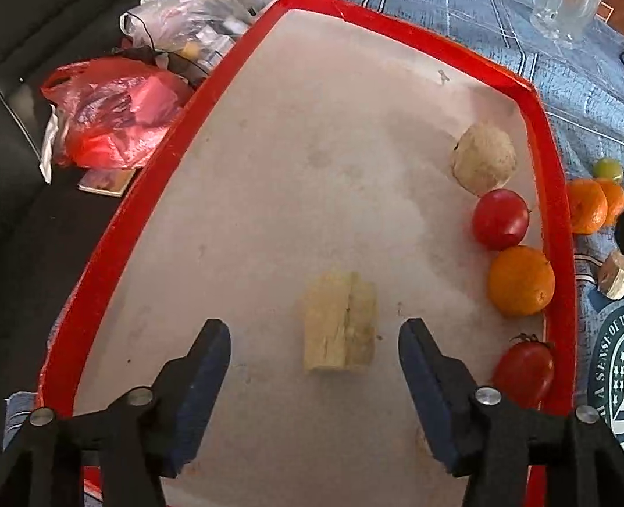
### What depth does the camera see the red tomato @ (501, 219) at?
15.5 cm

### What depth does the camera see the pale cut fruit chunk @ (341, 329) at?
10.9 cm

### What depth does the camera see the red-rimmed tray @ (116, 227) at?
12.5 cm

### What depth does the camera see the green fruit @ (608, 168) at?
20.3 cm

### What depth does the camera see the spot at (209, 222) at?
15.9 cm

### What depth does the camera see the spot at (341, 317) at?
11.0 cm

